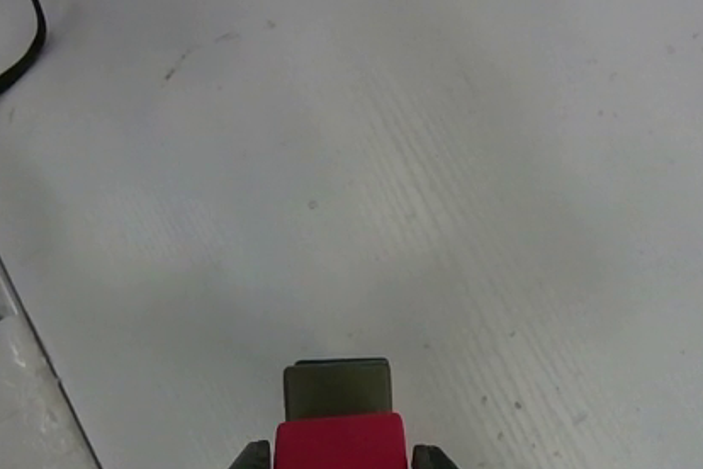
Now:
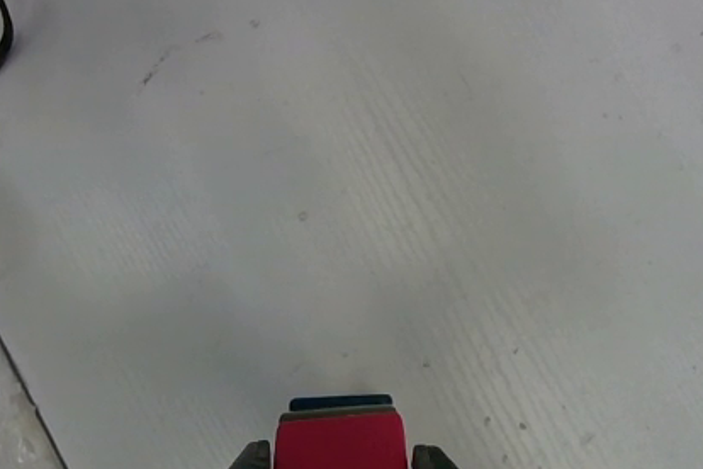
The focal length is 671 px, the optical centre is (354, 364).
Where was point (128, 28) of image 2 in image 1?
[152, 27]
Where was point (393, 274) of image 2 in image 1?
[396, 260]
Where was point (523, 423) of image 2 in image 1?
[519, 403]
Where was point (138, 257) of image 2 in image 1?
[157, 241]
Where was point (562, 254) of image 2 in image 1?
[558, 242]
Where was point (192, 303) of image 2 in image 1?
[207, 284]
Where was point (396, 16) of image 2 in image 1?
[404, 17]
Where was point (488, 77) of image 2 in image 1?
[489, 75]
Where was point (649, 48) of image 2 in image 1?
[643, 49]
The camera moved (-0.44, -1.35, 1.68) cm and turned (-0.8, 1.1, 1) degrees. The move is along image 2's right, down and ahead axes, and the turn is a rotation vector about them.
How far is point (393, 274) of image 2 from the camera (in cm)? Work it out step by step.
Same point in image 1: (396, 260)
Lens distortion: small
With the camera's turn undone = (396, 260) rotated by (0.8, -1.1, -1) degrees = (381, 250)
Disparity in y = 250 - 274 = -24 px
Pixels from centre = 250 - 364 = -114 px
Depth = (focal length * move down - pixels from centre * move ahead) / disparity = (671 * (-1.35) - (-114) * 1.68) / (-24) = (-905.85 - (-191.52)) / (-24) = -714.33 / (-24) = 29.8 cm
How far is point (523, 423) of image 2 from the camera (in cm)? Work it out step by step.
Same point in image 1: (519, 403)
Lens distortion: small
With the camera's turn undone = (519, 403) rotated by (0.8, -1.1, -1) degrees = (506, 391)
Disparity in y = 391 - 423 = -32 px
Pixels from centre = 391 - 364 = 27 px
Depth = (focal length * move down - pixels from centre * move ahead) / disparity = (671 * (-1.35) - 27 * 1.68) / (-32) = (-905.85 - 45.36) / (-32) = -951.21 / (-32) = 29.7 cm
